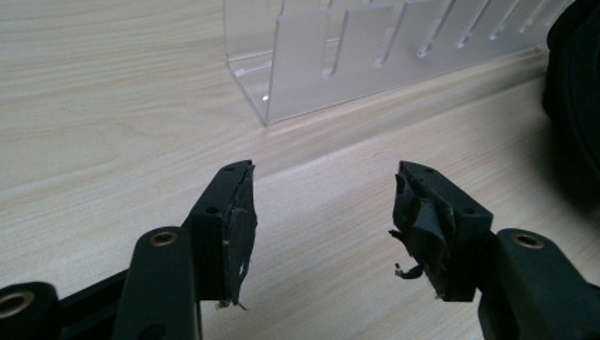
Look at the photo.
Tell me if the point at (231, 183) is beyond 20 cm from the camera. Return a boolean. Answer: False
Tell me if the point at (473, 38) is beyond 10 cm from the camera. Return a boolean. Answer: True
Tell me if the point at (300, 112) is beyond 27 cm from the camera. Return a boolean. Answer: False
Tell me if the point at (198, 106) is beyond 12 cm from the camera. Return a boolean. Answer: True
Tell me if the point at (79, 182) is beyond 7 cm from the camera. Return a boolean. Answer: True
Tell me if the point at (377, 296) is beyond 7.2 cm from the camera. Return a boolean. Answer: True
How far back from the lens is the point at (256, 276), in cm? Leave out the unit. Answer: 13.8
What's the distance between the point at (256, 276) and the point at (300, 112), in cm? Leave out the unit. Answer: 10.4
